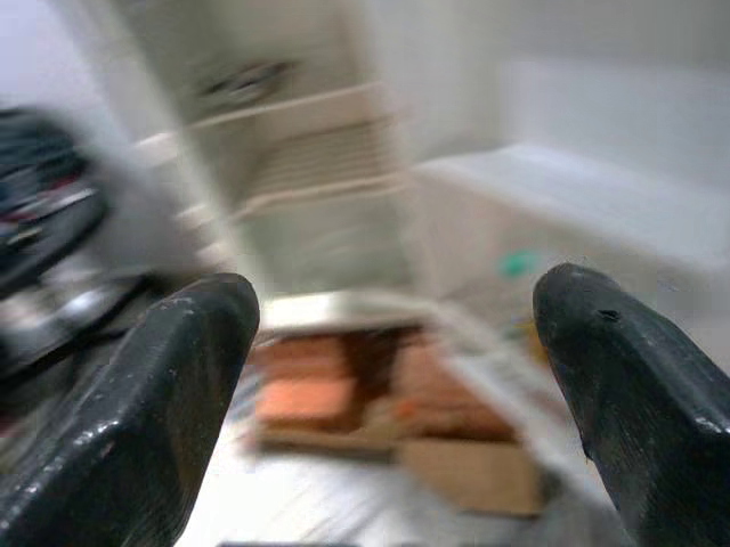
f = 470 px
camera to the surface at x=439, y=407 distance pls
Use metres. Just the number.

0.853

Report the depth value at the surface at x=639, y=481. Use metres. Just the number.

0.067

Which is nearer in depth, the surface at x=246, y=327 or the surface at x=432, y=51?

surface at x=246, y=327

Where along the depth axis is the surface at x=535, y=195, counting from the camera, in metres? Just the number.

0.420

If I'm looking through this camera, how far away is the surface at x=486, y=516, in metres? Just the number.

0.835

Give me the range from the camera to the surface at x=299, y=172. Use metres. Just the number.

0.883

